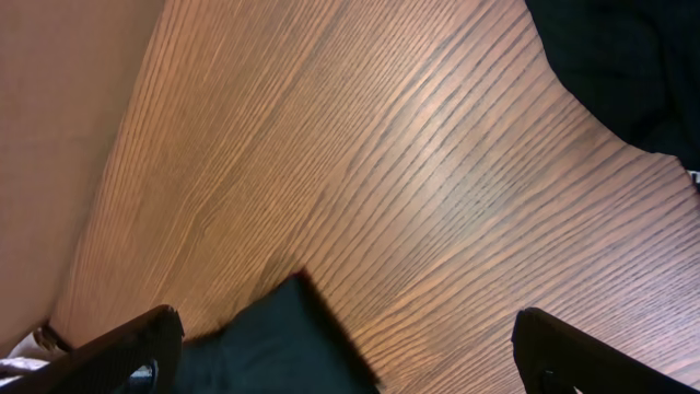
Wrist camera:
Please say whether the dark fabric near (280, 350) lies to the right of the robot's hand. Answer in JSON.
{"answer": false}
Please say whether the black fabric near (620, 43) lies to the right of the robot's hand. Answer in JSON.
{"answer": true}
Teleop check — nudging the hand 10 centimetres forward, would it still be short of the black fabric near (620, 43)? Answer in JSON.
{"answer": true}
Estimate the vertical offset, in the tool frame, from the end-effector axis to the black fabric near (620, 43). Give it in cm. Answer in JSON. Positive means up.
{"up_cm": 6.7}
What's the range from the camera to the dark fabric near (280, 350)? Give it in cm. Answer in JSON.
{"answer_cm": 41.4}
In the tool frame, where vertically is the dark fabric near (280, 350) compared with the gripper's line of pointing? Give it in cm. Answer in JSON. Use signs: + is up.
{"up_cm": -26.6}
